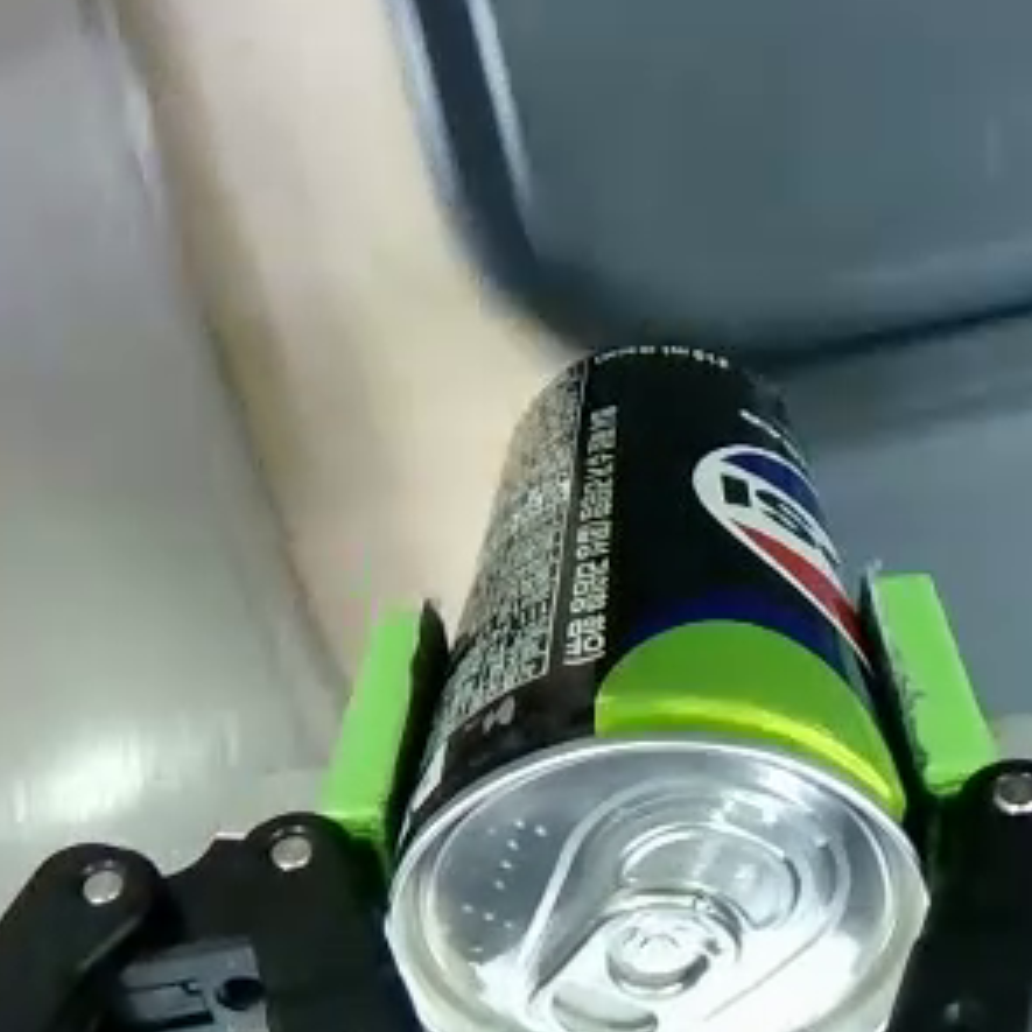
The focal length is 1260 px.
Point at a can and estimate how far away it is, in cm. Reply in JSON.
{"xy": [659, 876], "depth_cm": 10.2}
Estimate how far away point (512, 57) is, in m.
0.24
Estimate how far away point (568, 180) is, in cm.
25.0
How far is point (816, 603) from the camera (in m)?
0.12
